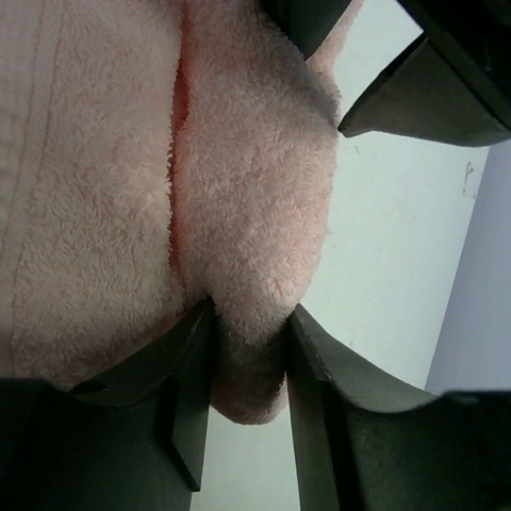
the pink towel near (119, 162) distance to camera:
11 centimeters
the pink towel near (119, 162) horizontal side vs hand:
left
